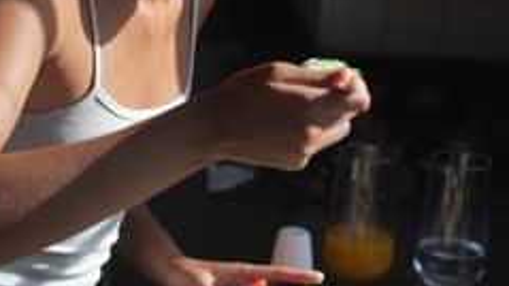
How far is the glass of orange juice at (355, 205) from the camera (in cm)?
158.9
